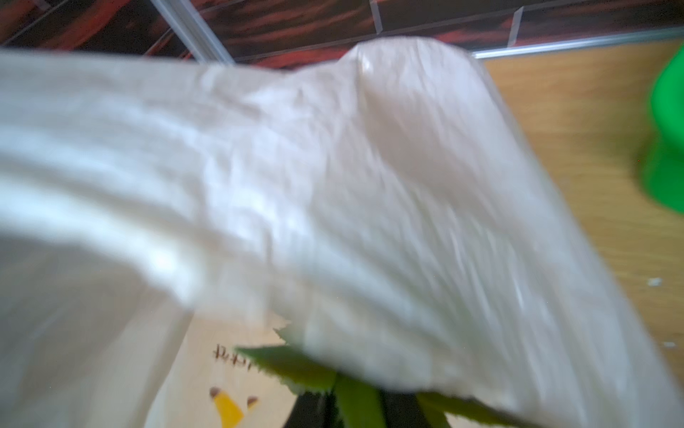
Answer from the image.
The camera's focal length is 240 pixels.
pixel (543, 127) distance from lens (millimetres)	300
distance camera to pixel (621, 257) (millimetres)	215
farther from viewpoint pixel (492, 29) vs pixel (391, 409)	pixel (492, 29)
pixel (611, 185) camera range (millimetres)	245
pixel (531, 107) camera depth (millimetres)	319
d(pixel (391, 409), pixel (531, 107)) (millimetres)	392
